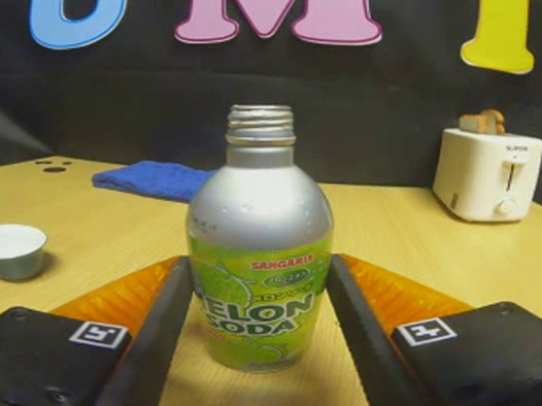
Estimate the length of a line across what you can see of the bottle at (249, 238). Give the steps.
Actual size ≈ 5.7 cm
Edges: (189, 238), (331, 238)
Size in pixels = 331 − 189 = 142 px
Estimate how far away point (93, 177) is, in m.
0.544
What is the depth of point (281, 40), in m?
0.533
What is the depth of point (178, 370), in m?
0.143
